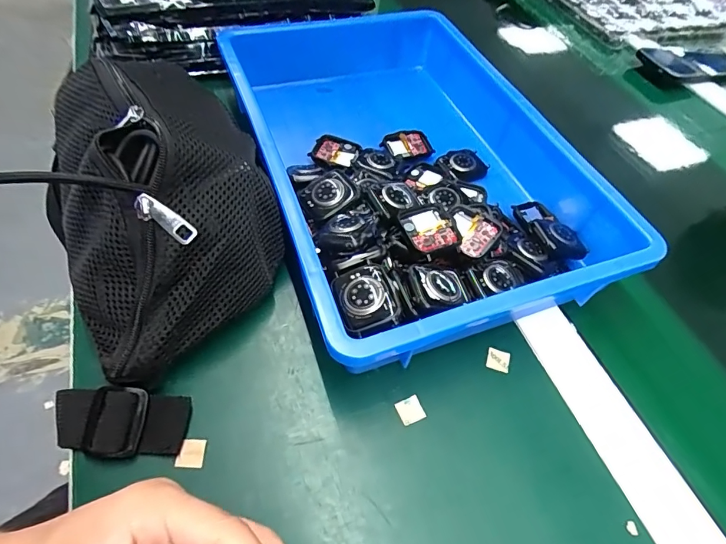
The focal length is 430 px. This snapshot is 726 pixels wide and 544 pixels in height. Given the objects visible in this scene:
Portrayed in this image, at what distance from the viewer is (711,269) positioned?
872 mm

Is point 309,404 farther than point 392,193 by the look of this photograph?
No

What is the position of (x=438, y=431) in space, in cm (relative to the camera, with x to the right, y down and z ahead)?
(4.9, 10.2, 27.8)

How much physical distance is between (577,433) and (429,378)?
100 mm

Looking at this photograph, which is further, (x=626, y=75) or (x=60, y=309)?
(x=60, y=309)

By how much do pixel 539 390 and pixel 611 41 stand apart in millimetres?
604

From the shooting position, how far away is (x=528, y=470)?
26.8 centimetres

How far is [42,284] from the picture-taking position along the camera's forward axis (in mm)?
1203

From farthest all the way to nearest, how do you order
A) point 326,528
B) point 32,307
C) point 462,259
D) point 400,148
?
point 32,307 > point 400,148 > point 462,259 > point 326,528

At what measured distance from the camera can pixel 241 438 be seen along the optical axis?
0.881ft

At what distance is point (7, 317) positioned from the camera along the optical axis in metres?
1.036

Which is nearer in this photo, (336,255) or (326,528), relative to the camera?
(326,528)

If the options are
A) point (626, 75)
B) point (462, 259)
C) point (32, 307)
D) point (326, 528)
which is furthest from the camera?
point (32, 307)

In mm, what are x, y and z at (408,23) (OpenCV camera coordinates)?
(50, -276, 475)

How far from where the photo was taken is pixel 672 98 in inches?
23.77

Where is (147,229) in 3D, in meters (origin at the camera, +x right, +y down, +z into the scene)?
(-0.125, -0.025, 0.256)

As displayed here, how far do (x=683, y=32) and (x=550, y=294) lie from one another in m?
0.652

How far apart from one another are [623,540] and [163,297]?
0.301m

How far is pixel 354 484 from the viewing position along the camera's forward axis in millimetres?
258

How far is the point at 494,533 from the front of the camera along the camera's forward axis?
24.7cm

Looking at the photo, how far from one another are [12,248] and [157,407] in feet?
3.957

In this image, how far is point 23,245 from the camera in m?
1.162

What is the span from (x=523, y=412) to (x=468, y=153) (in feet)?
0.800
